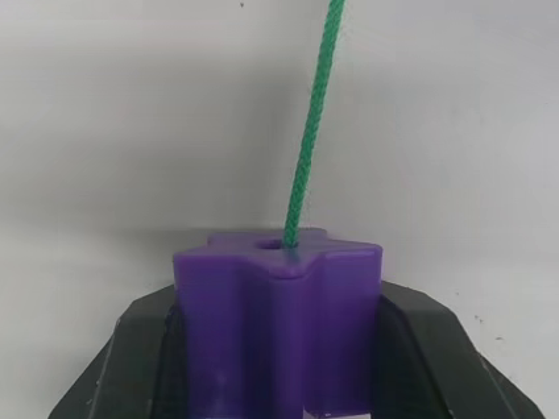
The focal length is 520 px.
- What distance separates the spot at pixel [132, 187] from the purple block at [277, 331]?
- Approximately 4.8cm.
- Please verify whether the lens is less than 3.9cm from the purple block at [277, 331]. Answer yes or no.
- No.
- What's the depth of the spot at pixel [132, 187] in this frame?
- Approximately 10.5cm.
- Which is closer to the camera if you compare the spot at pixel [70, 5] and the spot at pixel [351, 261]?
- The spot at pixel [351, 261].
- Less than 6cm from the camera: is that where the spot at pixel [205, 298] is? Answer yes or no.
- No.
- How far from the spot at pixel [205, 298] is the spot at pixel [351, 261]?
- Approximately 2.4cm.
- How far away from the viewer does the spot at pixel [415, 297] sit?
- Approximately 8.2cm.
